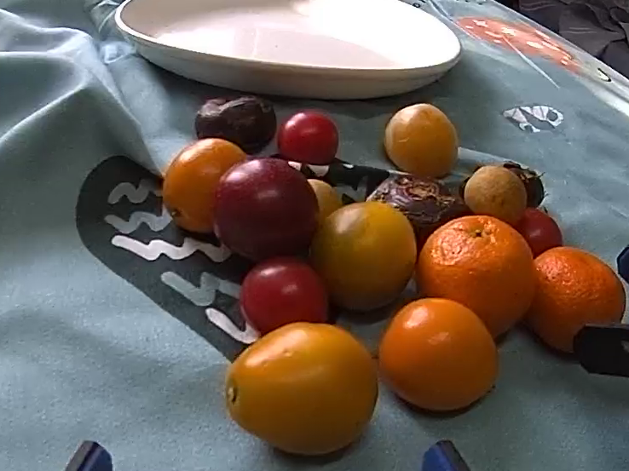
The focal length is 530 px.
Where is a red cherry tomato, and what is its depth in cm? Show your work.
Position in the image: (281, 290)
Opposite edges: (240, 301), (324, 285)
Span in the image = √((324 − 240)² + (301 − 285)²) = 86 px
Real span ≈ 2.8 cm
Depth = focal length × real span ÷ span in the image = 530 × 2.8 ÷ 86 = 17.3 cm
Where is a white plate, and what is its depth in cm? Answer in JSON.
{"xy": [281, 37], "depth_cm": 37.7}
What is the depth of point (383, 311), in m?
0.19
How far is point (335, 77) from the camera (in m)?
0.27
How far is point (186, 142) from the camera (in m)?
0.26
